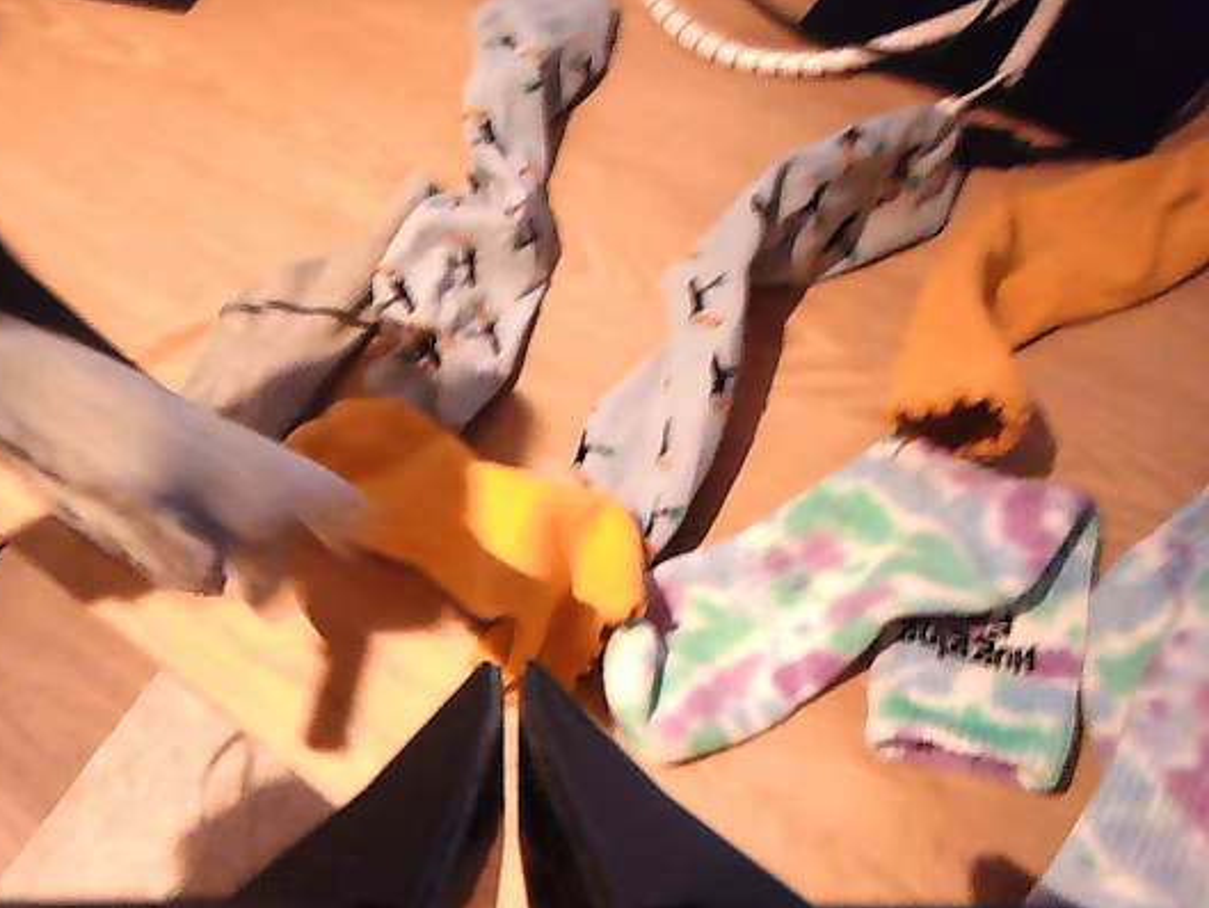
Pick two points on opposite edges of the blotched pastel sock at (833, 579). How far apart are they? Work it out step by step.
Real size ≈ 18.4 cm
Opposite edges: (606, 689), (1037, 482)
Size in the image = √((1037 − 606)² + (689 − 482)²) = 478 px
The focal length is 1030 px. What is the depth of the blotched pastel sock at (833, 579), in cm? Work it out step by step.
Depth = focal length × real size ÷ size in the image = 1030 × 18.4 ÷ 478 = 39.6 cm
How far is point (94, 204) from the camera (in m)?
0.606
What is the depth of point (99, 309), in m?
0.571
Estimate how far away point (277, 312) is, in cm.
52.8
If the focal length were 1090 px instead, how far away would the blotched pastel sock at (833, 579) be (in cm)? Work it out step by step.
Depth = focal length × real size ÷ size in the image = 1090 × 18.4 ÷ 478 = 42.0 cm
